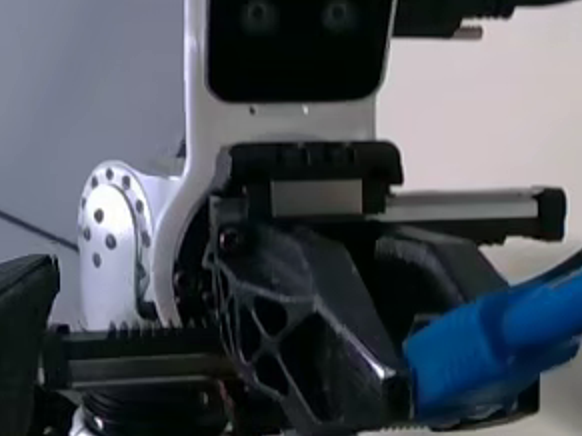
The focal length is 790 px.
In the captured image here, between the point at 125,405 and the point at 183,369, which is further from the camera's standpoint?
the point at 125,405

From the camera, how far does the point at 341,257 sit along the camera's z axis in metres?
0.127

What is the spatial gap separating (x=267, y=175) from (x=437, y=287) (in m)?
0.053

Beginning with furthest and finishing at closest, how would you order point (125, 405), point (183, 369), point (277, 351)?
point (125, 405) → point (183, 369) → point (277, 351)

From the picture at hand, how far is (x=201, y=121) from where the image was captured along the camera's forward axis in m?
0.177

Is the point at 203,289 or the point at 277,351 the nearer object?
the point at 277,351

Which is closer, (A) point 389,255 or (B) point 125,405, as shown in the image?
(A) point 389,255

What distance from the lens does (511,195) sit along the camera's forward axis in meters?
0.182

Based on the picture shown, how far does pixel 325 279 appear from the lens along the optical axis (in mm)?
117

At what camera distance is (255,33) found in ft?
0.561

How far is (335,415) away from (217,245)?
0.178 ft

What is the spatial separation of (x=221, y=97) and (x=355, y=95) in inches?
1.21

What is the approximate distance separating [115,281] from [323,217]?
0.135 meters

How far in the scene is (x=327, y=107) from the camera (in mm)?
182

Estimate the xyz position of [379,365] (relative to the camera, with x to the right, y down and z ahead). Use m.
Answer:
(0.010, 0.017, 0.092)

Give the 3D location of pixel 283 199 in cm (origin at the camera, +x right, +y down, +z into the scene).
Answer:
(-0.2, -0.4, 15.8)

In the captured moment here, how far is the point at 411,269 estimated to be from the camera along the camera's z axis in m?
0.129

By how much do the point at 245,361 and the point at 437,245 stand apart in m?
0.041

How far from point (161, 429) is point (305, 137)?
0.127 meters

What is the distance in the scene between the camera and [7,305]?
83mm

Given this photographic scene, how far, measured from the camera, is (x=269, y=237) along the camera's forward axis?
0.148m

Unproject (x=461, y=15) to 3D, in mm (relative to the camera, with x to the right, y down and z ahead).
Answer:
(42, -50, 198)

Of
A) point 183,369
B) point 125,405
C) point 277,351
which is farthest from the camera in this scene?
point 125,405
